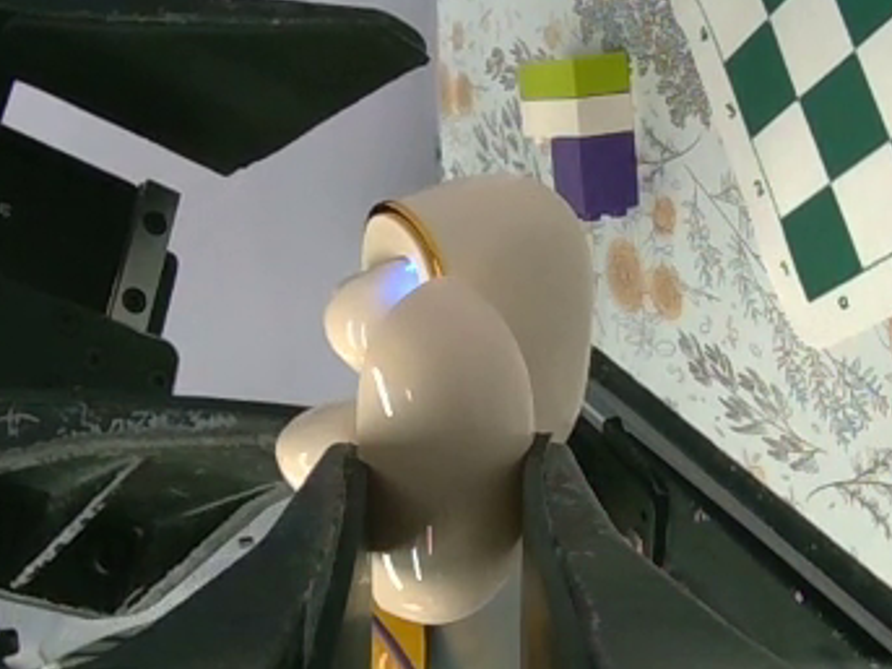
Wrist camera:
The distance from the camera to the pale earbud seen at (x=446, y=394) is 0.137 metres.
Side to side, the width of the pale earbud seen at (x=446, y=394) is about 0.021 metres.
